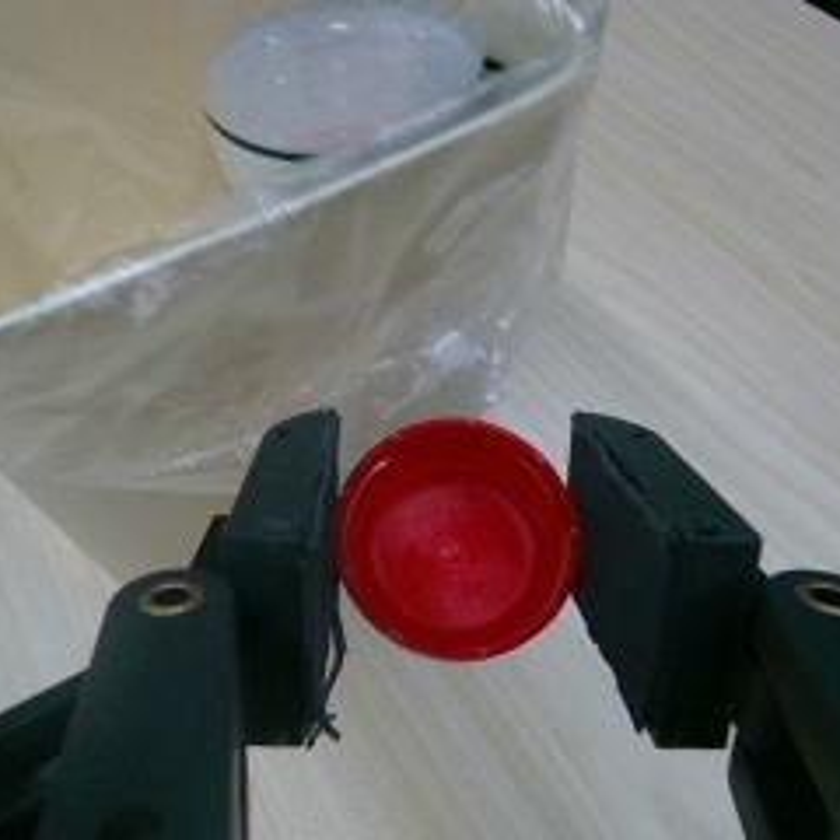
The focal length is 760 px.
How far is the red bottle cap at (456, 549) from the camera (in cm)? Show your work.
Physical span: about 2.9 cm
Edge pixels: (456, 418), (456, 659)
Apparent span = 659 - 418 = 241 px
Depth = focal length * physical span / apparent span = 760 * 2.9 / 241 = 9.1 cm
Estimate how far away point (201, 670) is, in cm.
6.0
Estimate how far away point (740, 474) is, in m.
0.263
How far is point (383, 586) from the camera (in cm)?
9.2
